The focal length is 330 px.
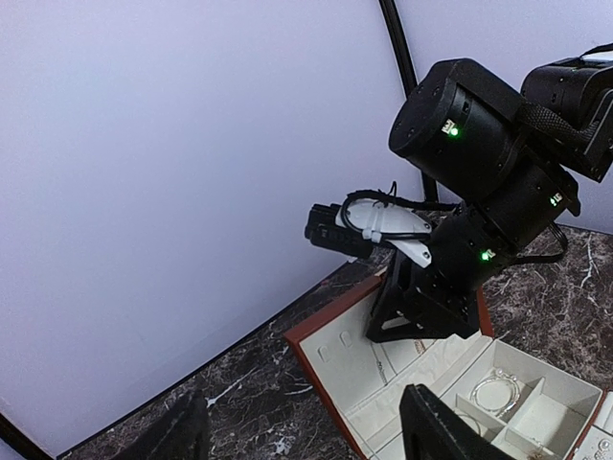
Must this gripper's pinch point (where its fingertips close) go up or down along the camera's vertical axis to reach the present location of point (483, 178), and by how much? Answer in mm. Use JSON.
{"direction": "up", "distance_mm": 83}

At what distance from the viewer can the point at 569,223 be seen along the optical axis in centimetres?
59.9

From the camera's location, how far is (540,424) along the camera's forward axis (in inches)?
10.72

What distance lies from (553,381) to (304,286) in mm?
527

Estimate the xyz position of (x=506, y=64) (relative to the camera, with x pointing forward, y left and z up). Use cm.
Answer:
(58.2, -47.5, 38.1)

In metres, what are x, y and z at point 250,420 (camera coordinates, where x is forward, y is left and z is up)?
(0.438, 0.073, -0.285)

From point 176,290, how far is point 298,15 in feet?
1.965

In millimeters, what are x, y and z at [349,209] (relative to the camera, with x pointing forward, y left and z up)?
(239, -37, 16)

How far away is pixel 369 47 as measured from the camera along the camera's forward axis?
2.354ft

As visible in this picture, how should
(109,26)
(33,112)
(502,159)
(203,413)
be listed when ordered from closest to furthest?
(203,413), (502,159), (33,112), (109,26)

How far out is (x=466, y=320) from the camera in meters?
0.207

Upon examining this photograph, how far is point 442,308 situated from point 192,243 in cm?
45.2

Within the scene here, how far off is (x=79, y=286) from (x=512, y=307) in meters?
0.715

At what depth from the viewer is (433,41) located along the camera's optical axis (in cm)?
69.7

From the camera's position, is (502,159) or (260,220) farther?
(260,220)

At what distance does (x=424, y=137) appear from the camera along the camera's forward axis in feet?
0.508

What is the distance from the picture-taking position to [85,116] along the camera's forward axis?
1.352 feet

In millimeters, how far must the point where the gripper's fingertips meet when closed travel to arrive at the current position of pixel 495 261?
168

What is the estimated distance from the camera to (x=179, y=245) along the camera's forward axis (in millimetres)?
543

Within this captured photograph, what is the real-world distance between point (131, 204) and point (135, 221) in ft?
0.095

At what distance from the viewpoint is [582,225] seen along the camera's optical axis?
22.92 inches

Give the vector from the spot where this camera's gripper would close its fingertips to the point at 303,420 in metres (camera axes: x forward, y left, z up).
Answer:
(0.325, -0.004, -0.215)

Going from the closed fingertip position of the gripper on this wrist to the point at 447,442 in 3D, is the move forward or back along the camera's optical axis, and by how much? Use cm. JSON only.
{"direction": "back", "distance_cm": 3.4}

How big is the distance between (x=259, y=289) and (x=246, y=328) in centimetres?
8.5

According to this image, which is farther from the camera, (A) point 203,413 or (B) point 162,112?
(B) point 162,112

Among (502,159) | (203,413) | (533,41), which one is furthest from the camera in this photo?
(533,41)

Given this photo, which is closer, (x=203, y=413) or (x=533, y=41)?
(x=203, y=413)
